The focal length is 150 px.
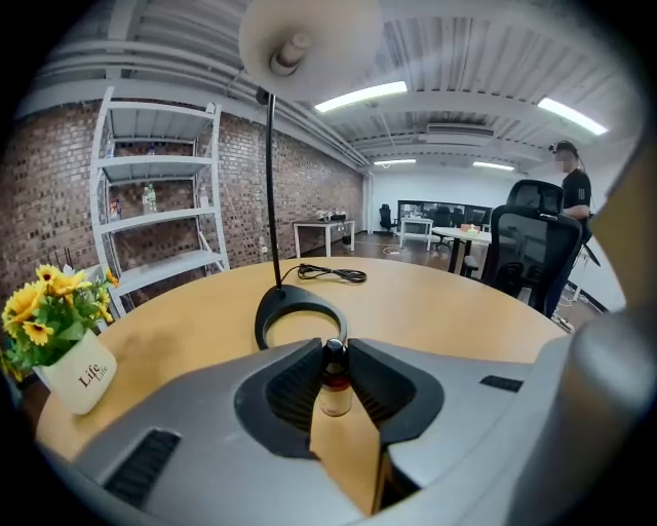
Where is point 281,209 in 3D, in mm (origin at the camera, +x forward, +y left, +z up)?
(2545, 862, 876)

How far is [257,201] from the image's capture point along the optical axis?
2.114 m

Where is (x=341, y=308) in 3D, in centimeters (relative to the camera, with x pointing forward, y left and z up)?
(30.5, -1.9, -9.9)

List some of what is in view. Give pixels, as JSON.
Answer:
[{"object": "small bottle", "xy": [334, 386]}]

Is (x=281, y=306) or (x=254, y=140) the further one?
(x=254, y=140)

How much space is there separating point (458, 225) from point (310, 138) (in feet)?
15.403

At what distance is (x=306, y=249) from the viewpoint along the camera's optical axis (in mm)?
3279

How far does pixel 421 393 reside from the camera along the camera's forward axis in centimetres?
5.3

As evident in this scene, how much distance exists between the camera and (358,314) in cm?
28.4

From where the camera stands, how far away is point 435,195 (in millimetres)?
4233

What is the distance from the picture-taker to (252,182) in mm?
1975

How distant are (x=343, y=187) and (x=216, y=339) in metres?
4.690

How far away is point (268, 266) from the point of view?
535mm

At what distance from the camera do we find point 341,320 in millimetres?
250

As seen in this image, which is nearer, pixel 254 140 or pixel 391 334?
pixel 391 334

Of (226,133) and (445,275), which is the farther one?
(226,133)

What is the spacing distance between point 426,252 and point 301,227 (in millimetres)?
2987

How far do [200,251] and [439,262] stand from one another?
3.880m
